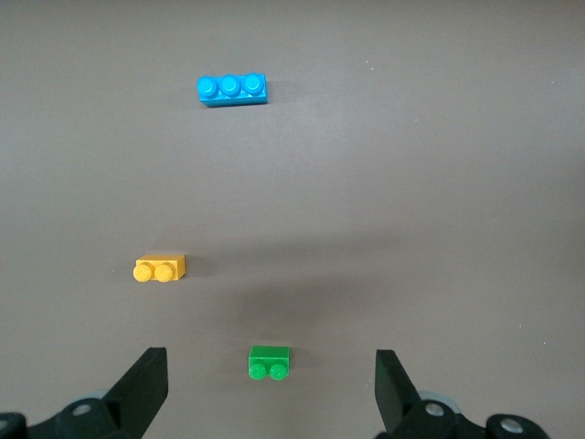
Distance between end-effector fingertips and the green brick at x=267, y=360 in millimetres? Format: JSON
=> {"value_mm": 420}
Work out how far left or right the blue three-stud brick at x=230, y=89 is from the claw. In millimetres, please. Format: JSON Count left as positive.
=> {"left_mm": 79}
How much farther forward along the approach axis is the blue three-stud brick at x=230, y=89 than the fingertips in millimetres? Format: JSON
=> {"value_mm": 341}
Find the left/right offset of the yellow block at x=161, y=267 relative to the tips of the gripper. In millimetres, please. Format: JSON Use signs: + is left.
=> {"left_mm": 188}
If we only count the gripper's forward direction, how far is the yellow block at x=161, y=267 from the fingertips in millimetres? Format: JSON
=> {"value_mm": 354}
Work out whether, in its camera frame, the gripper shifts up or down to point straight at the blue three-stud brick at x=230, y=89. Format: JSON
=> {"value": "up"}
